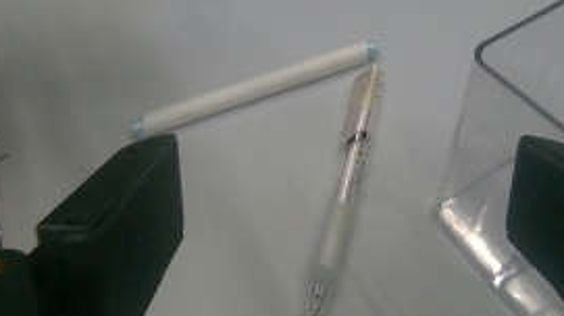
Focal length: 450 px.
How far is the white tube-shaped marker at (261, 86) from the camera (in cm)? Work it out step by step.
Physical size ≈ 15.1 cm
Edge pixels: (129, 131), (377, 48)
Apparent size = √((377 − 129)² + (131 − 48)²) = 262 px
Distance from the camera = focal length × physical size ÷ apparent size = 450 × 15.1 ÷ 262 = 25.9 cm
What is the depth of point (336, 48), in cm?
28.5
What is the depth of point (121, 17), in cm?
32.3
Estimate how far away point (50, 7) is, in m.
0.34
